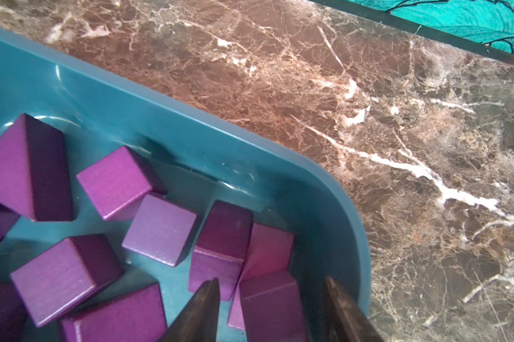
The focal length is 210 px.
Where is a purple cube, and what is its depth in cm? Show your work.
Location: (76, 267)
Opposite edges: (49, 248), (83, 301)
Size in pixels = sqrt((83 - 49)^2 + (301 - 248)^2) = 63 px
Real size: about 3.0 cm
Depth = focal length * real size / size in pixels = 210 * 3.0 / 63 = 10.0 cm
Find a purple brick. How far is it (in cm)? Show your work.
Location: (222, 242)
Opposite edges: (196, 243), (244, 257)
Size in pixels = sqrt((244 - 196)^2 + (257 - 243)^2) = 50 px
Real size: about 2.9 cm
Depth = focal length * real size / size in pixels = 210 * 2.9 / 50 = 12.2 cm
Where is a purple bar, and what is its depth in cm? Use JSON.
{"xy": [116, 328], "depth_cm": 11.6}
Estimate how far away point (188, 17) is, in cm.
18.0
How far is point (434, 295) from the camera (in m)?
0.167
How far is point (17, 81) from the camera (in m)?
0.120
